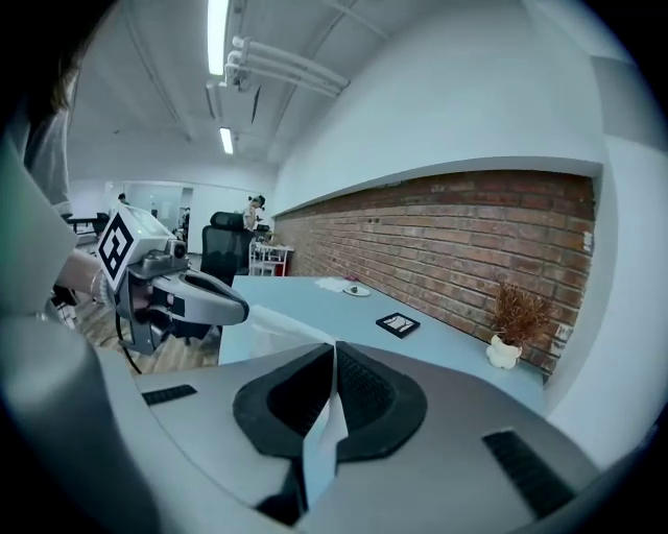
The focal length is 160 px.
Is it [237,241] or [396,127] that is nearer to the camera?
[396,127]

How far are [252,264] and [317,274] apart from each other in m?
1.30

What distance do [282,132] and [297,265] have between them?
286.7cm

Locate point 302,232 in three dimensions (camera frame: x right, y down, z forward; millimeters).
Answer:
(-525, -493, 2268)

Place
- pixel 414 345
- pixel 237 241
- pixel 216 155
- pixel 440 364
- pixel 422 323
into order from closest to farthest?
pixel 440 364, pixel 414 345, pixel 422 323, pixel 237 241, pixel 216 155

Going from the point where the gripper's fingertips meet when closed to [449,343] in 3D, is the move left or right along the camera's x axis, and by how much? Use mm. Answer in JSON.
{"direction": "right", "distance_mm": 394}

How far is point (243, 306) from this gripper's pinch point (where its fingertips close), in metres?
0.10

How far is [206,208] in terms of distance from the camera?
3.51 meters

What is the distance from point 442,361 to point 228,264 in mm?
1663

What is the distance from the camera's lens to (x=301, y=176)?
2.10 metres

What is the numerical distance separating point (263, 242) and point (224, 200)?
271.4 cm

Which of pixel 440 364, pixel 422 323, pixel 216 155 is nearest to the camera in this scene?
pixel 440 364

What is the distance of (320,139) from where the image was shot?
1.61 metres

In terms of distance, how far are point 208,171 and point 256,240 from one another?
324.7 cm

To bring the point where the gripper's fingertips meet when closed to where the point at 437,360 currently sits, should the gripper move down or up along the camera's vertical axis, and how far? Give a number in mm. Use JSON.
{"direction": "down", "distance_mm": 217}

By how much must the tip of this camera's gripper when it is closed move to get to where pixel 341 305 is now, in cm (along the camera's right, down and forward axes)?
(2.6, 12.1, 56.7)

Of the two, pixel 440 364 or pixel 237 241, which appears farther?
pixel 237 241

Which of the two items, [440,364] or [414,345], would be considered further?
[414,345]

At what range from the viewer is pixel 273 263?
2419 mm

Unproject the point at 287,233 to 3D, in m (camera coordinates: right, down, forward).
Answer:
(-0.994, -0.640, 3.009)

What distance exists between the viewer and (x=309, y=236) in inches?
78.70

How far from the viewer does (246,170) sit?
12.486 feet

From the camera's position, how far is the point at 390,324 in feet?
1.75

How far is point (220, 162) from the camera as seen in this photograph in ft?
11.18

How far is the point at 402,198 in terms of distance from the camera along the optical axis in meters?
0.84

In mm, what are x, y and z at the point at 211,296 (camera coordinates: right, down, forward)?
(-127, 32, 132)

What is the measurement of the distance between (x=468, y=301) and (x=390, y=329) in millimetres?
362
